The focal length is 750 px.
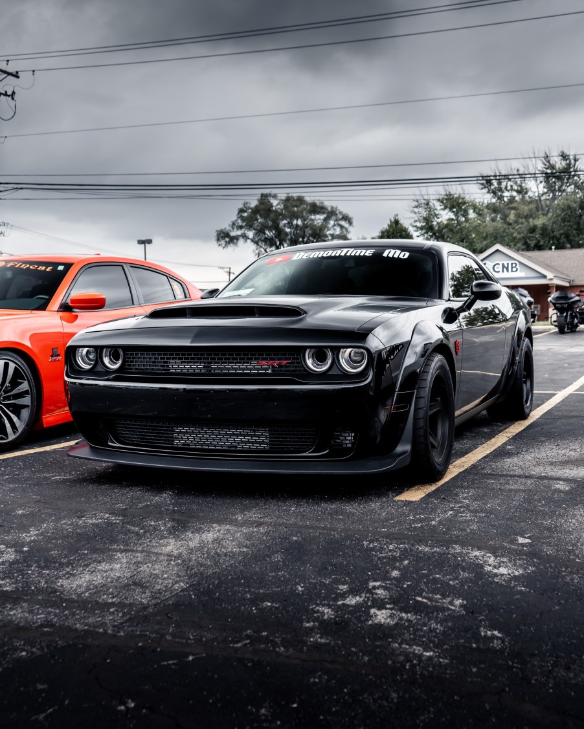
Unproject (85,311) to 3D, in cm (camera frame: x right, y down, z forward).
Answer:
(-171, -44, 621)

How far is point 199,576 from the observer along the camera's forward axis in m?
2.80

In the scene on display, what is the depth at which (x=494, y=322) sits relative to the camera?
5.75 metres

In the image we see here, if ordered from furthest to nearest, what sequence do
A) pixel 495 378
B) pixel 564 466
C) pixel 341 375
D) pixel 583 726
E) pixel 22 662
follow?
1. pixel 495 378
2. pixel 564 466
3. pixel 341 375
4. pixel 22 662
5. pixel 583 726

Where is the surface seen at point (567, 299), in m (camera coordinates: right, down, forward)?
(8.37, -1.97, 22.86)

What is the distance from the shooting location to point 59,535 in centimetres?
335

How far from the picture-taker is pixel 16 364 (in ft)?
18.0

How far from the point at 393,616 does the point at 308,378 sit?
1480 mm

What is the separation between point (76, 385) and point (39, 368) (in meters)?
1.59

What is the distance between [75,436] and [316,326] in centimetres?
310

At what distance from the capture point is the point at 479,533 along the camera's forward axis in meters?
3.32

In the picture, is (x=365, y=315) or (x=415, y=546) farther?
(x=365, y=315)

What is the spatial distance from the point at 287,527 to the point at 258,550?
1.08 ft

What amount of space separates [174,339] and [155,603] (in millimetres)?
1659

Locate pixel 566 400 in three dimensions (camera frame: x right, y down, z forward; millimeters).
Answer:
(2891, 375, 7930)

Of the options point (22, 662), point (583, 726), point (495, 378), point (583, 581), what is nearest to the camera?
point (583, 726)

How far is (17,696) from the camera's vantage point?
6.35 feet

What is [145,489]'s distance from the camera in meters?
4.14

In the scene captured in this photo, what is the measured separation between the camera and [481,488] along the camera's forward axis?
4184 mm

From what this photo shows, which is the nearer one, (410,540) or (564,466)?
(410,540)

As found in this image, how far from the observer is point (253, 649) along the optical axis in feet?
7.20

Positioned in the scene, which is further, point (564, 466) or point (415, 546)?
point (564, 466)

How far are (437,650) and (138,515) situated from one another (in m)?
1.87
